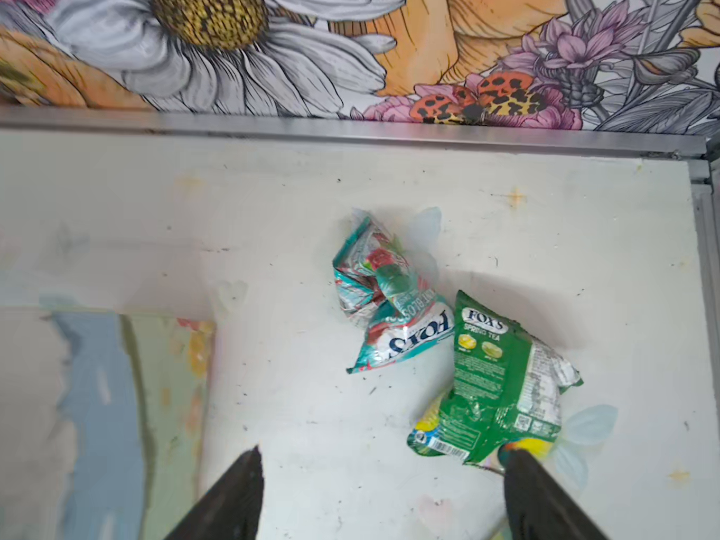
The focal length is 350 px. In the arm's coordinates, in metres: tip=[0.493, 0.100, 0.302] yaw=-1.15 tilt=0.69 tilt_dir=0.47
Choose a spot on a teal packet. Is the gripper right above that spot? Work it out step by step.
Teal packet: pixel (381, 294)
Going straight down, the gripper lands at: (389, 384)
Gap right in the picture ≈ -0.006 m
Gap up in the picture ≈ 0.077 m
Picture right, in the arm's axes = (cos(yaw), sin(yaw)) = (cos(-1.15), sin(-1.15)) = (0.408, -0.913)
Picture up, in the arm's axes = (-sin(yaw), cos(yaw)) = (0.913, 0.408)
Move = gap right · picture right + gap up · picture up = -0.006 · (0.408, -0.913) + 0.077 · (0.913, 0.408) = (0.068, 0.037) m
Goal = tip + move = (0.493, 0.100) + (0.068, 0.037) = (0.561, 0.137) m
Length of the move = √(0.068² + 0.037²) = 0.077 m
Lined up (within 0.02 m)? 0.077 ≥ 0.02, so no
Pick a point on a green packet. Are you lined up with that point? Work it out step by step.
Green packet: pixel (496, 388)
Going straight down, the gripper lands at: (389, 384)
Gap right in the picture ≈ 0.093 m
Gap up in the picture ≈ 0.001 m
Picture right, in the arm's axes = (cos(yaw), sin(yaw)) = (cos(-1.15), sin(-1.15)) = (0.408, -0.913)
Picture up, in the arm's axes = (-sin(yaw), cos(yaw)) = (0.913, 0.408)
Move = gap right · picture right + gap up · picture up = 0.093 · (0.408, -0.913) + 0.001 · (0.913, 0.408) = (0.039, -0.085) m
Goal = tip + move = (0.493, 0.100) + (0.039, -0.085) = (0.532, 0.015) m
Length of the move = √(0.039² + (-0.085)²) = 0.094 m
Lined up (within 0.02 m)? 0.094 ≥ 0.02, so no
